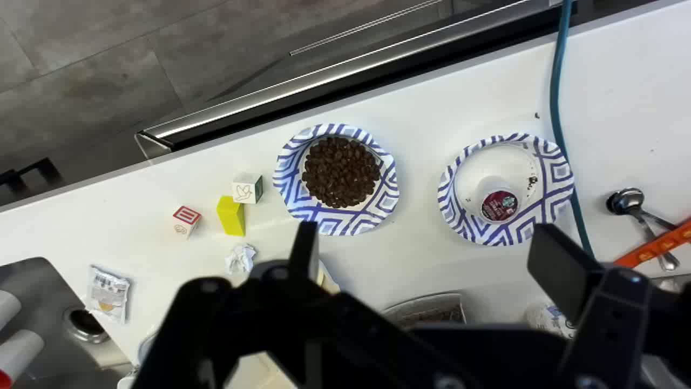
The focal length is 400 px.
The straight-line distance between the orange strip near <656, 247> and the yellow block near <231, 217> is 52.0 cm.
The span of the yellow block near <231, 217> from edge to edge is 3.4 cm.
The span of the white coffee pod near <500, 205> from edge to edge is 4.9 cm.
The camera sees the orange strip near <656, 247> at a depth of 47.5 cm.
